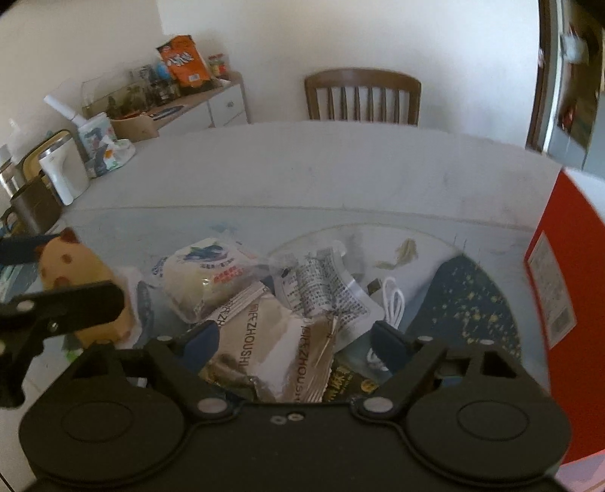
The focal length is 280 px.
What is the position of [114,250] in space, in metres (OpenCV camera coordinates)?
(-0.236, -0.012, 0.310)

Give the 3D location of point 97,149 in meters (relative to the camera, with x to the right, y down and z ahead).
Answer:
(-0.482, -0.265, 0.519)

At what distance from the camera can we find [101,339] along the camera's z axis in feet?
0.457

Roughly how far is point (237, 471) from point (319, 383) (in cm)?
11.5

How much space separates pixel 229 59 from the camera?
97.3 centimetres

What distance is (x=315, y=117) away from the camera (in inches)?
41.35

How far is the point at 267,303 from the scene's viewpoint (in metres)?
0.180

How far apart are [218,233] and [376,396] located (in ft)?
0.888

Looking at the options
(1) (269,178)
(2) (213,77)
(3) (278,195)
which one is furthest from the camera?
(2) (213,77)

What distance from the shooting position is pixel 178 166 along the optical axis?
1.499ft

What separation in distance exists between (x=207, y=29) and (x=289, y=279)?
1.248m

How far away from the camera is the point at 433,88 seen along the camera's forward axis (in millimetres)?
881

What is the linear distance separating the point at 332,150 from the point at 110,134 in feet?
1.981

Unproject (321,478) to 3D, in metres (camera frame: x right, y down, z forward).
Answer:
(0.004, 0.037, 0.037)

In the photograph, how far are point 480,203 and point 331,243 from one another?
20.3 cm

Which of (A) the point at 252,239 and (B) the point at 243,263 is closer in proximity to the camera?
(B) the point at 243,263

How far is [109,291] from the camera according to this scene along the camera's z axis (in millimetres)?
101

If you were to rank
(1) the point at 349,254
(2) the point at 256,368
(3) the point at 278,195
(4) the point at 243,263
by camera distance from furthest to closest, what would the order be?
(3) the point at 278,195 → (1) the point at 349,254 → (4) the point at 243,263 → (2) the point at 256,368

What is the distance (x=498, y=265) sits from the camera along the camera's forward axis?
0.732 ft

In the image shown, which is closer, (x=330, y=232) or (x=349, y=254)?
(x=349, y=254)

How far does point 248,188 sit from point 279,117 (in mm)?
946

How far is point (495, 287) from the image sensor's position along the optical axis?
0.680ft

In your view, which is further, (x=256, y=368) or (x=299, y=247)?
(x=299, y=247)
